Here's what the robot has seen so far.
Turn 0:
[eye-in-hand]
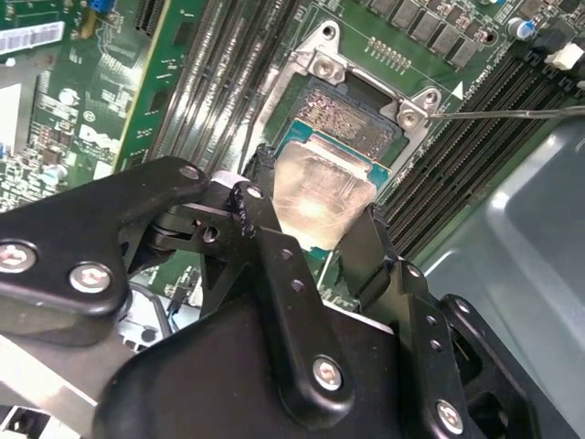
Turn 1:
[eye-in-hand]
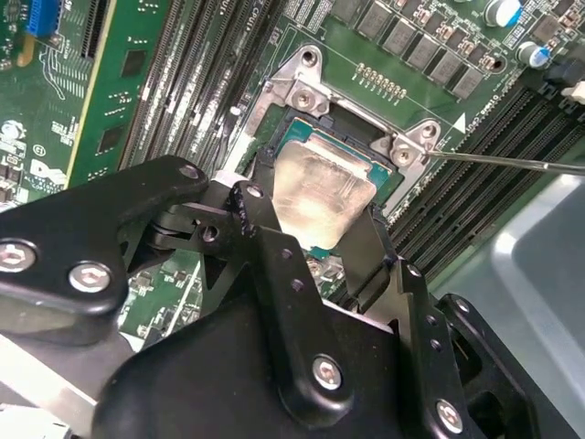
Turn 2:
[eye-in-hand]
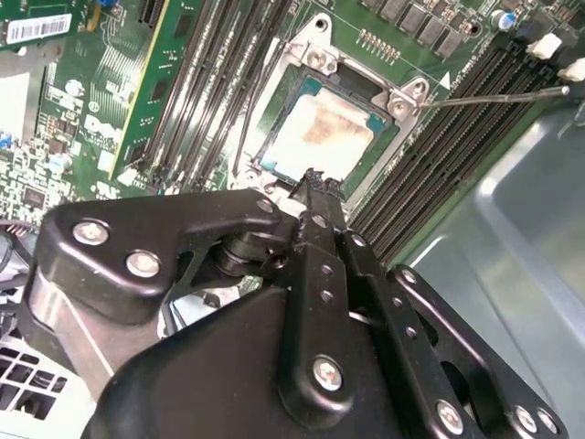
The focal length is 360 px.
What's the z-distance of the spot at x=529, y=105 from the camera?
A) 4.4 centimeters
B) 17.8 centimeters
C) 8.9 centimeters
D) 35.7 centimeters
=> B
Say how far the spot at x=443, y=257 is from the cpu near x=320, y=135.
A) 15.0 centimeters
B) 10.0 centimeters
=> B
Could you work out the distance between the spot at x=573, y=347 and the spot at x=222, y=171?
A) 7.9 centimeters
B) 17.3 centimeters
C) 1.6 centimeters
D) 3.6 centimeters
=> B
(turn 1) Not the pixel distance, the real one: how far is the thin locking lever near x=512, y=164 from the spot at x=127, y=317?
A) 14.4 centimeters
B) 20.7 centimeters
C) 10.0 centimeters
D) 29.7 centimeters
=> B
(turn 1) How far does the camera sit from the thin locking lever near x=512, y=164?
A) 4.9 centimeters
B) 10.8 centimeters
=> B
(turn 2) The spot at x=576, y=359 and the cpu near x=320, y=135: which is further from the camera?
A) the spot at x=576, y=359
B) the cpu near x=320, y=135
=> B
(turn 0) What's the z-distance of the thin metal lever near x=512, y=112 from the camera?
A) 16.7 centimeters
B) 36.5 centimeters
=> A
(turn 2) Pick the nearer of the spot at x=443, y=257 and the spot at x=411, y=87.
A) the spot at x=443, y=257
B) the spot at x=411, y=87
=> B
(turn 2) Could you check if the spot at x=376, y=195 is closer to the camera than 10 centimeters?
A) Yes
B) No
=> B
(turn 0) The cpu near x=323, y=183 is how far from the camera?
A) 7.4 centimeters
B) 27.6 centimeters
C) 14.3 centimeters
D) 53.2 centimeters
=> C
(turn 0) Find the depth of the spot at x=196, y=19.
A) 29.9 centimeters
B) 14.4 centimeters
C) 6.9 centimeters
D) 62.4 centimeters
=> B
